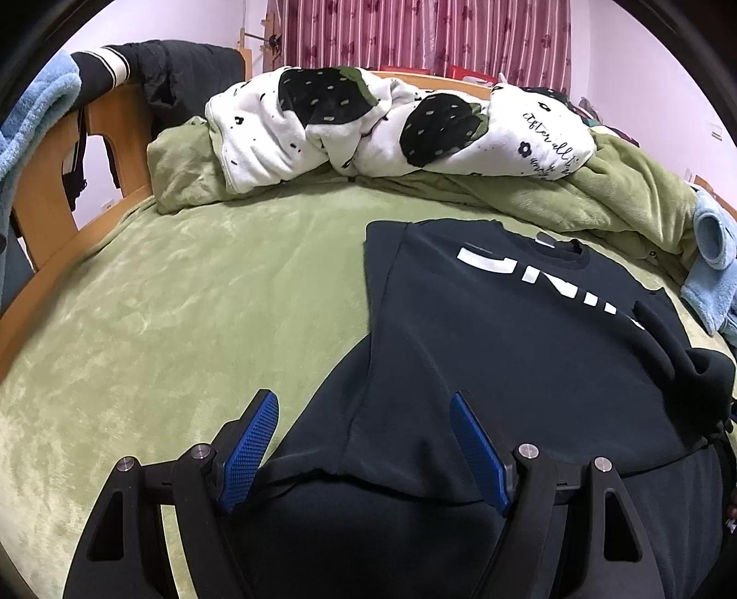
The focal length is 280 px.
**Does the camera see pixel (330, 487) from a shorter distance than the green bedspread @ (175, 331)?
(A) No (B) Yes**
B

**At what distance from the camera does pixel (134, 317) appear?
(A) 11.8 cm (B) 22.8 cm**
B

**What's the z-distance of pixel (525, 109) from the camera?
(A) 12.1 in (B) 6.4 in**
A

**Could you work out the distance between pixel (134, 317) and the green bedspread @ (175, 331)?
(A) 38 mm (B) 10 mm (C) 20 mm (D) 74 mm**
D

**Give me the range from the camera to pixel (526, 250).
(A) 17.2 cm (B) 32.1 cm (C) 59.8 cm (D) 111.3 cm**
B

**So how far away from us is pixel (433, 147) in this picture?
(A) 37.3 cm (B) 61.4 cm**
A

